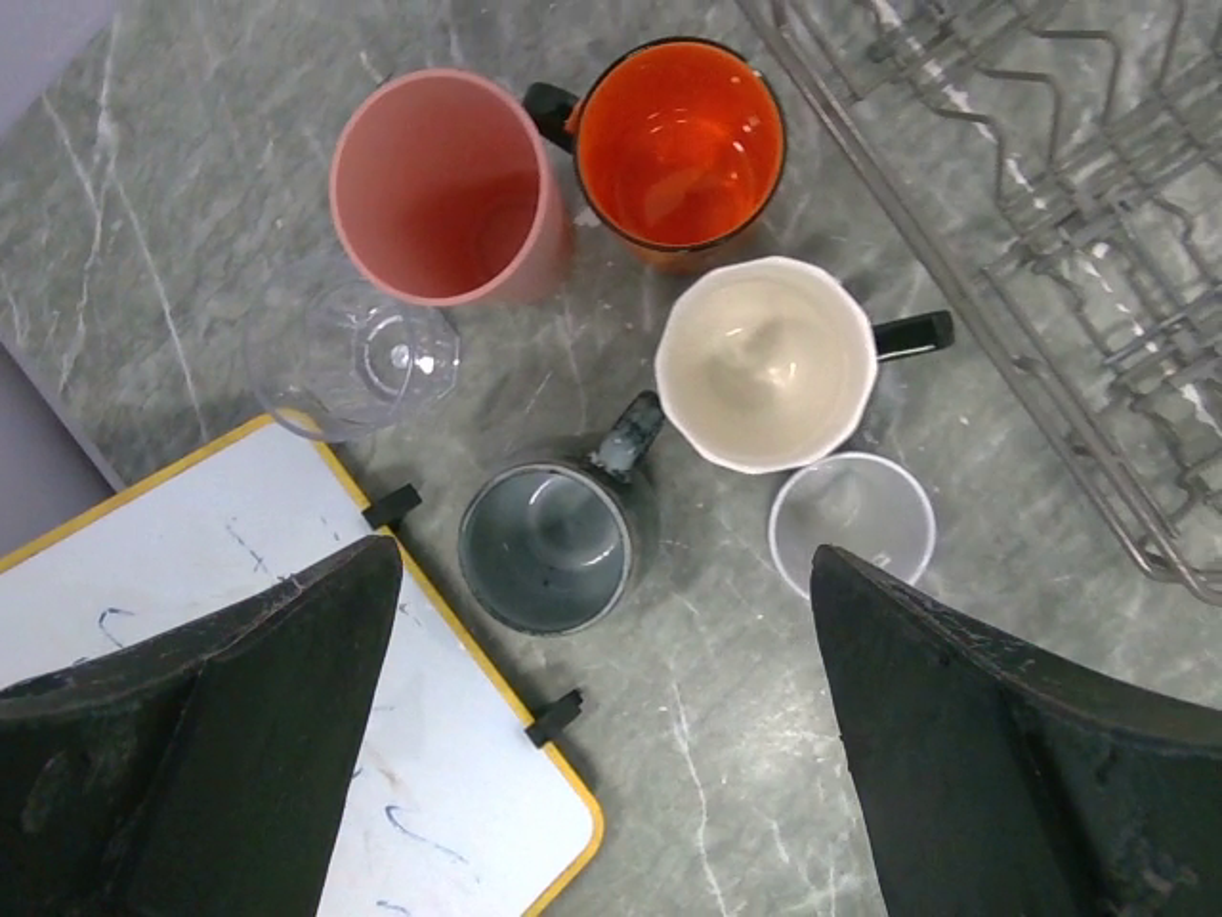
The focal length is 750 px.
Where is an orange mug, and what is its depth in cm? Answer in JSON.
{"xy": [676, 142], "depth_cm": 38.4}
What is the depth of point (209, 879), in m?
0.08
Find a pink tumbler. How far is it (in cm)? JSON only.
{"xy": [442, 186], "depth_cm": 34.3}
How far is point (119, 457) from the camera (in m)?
0.46
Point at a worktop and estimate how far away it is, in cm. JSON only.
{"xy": [193, 191], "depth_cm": 43.3}
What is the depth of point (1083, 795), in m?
0.06
